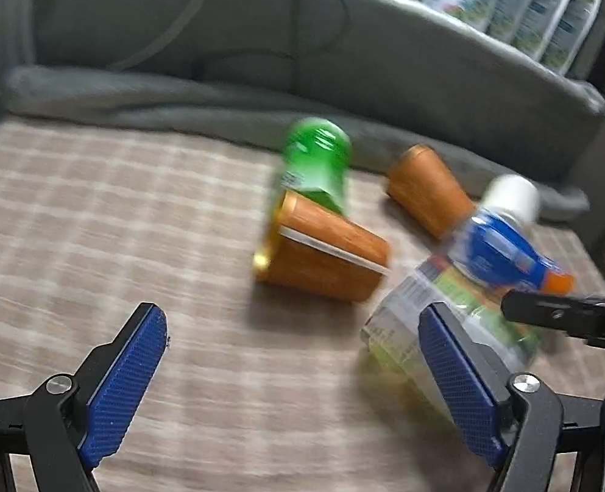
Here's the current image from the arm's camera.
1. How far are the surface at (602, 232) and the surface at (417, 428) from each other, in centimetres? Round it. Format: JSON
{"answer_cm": 72}
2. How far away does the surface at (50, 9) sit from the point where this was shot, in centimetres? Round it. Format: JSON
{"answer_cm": 29}
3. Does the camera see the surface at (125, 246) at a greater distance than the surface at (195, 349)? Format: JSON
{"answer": true}
